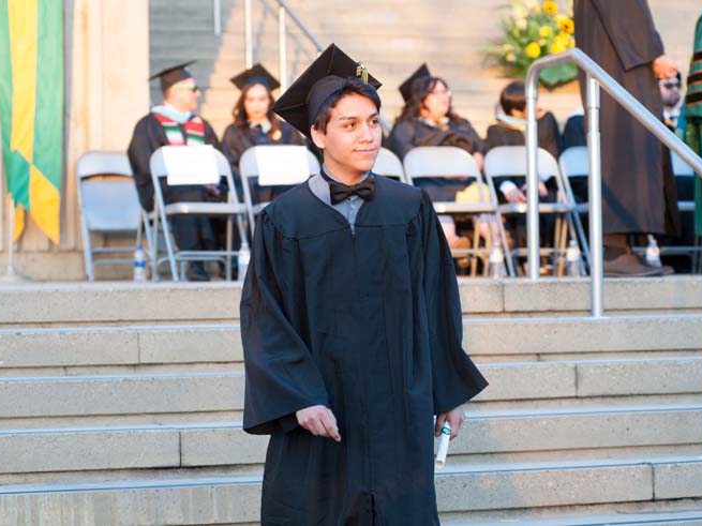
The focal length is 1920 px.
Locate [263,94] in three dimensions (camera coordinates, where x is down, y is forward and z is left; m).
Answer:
(-1.18, 13.45, 0.61)

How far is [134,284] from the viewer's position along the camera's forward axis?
32.8ft

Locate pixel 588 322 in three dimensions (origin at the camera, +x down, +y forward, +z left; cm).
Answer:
(28, 894, -110)

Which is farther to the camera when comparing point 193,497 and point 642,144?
point 642,144

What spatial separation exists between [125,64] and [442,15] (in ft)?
22.6

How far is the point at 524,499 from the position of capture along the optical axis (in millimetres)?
7583

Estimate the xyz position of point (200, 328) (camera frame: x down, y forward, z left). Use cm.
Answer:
(29, 854, 67)

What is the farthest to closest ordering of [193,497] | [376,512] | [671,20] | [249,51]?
[671,20] → [249,51] → [193,497] → [376,512]

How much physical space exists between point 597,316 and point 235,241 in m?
4.73

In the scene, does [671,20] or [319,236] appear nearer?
[319,236]

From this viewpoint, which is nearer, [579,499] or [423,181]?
[579,499]

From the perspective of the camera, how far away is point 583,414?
26.7ft

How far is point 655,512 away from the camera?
25.4 ft

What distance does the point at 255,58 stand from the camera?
17633 mm

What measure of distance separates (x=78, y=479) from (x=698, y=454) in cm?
265

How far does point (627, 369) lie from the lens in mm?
8580

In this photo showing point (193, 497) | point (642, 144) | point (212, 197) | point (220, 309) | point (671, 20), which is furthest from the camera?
point (671, 20)

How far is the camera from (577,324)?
8.91m

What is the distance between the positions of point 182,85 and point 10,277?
1884 mm

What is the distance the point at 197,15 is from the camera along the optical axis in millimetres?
18355

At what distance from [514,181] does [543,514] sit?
5884 mm

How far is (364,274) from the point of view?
5109 mm

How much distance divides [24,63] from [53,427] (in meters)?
5.34
